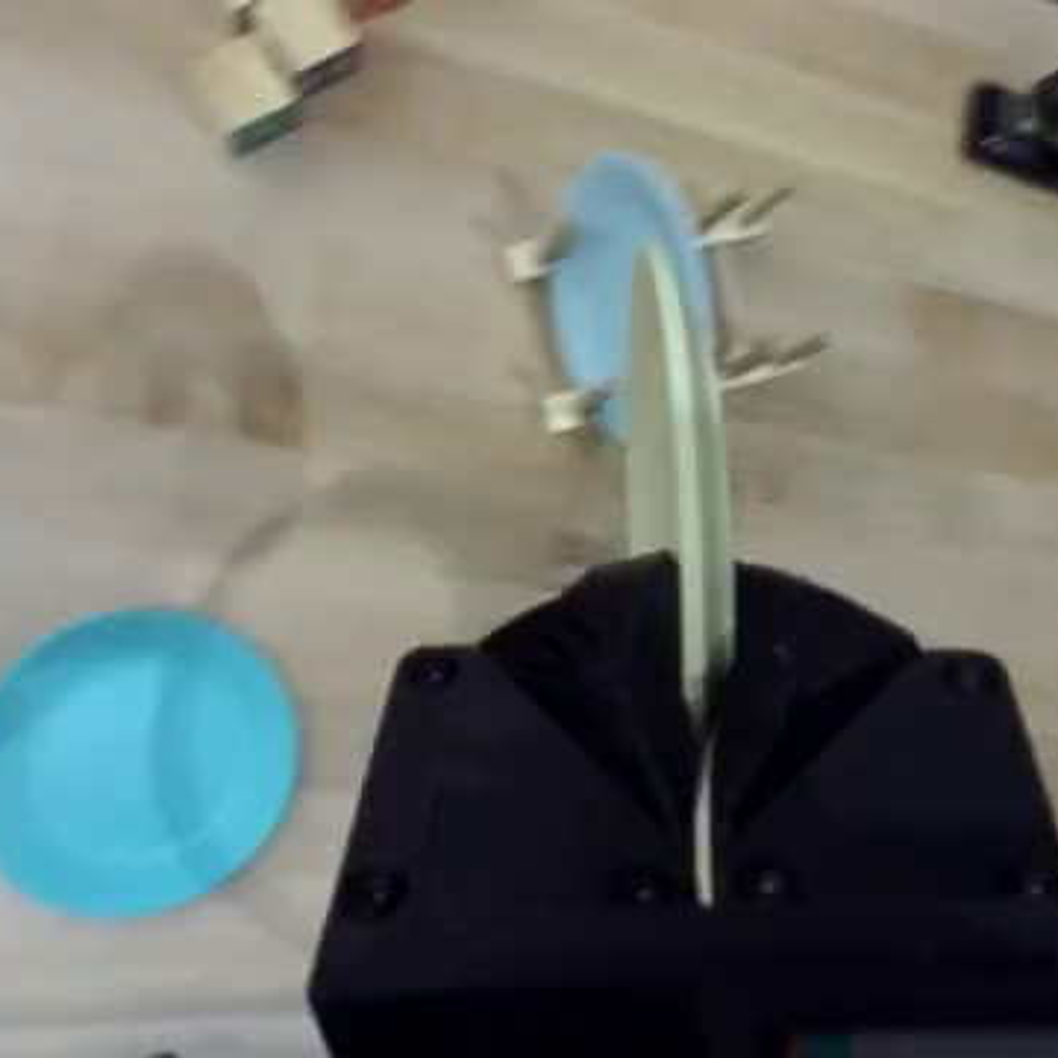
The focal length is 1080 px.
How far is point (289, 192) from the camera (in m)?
0.45
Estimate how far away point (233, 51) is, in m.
0.41
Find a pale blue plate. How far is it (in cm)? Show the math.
Pixel: (133, 739)
Edge pixels: (34, 647), (226, 877)
Apparent size = √((226 - 34)² + (877 - 647)²) = 300 px
Real size ≈ 11.3 cm
Distance from the camera = focal length · real size / apparent size = 1080 · 11.3 / 300 = 40.7 cm
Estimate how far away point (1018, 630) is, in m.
0.58
